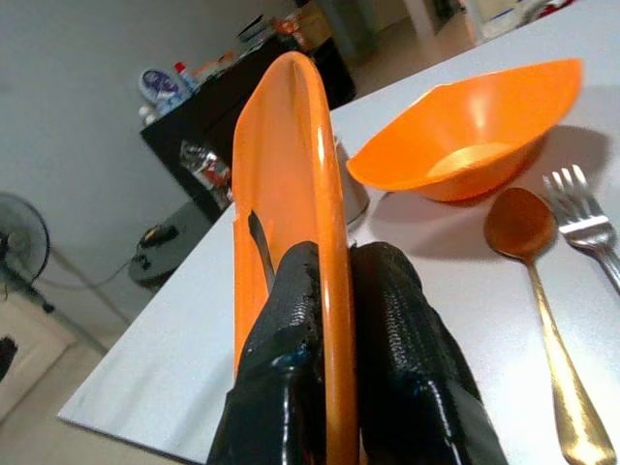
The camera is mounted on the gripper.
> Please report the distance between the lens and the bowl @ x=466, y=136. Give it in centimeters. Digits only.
37.5
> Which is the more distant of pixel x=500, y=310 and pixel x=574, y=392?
pixel x=500, y=310
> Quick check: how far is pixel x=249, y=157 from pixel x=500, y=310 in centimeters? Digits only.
16.7
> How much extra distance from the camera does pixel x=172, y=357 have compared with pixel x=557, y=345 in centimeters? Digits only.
21.7
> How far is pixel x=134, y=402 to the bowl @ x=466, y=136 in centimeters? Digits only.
41.4
